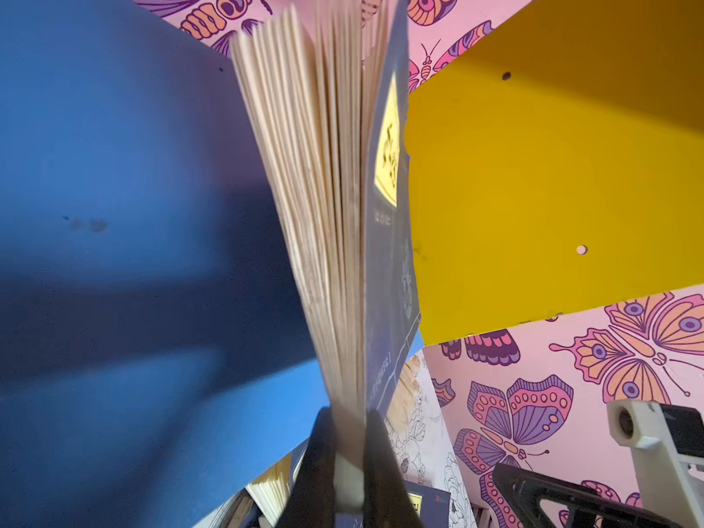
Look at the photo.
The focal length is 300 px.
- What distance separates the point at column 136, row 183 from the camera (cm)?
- The point at column 136, row 183 sits about 10.8 centimetres away.
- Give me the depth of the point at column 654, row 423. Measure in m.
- Estimated at 0.221 metres.
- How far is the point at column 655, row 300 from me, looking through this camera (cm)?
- Its depth is about 43.3 centimetres.
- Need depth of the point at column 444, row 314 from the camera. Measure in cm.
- The camera is 24.5 centimetres from the point at column 444, row 314.
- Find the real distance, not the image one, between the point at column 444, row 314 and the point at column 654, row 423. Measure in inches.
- Close to 6.4 inches.
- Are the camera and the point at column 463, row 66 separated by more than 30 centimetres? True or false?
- false
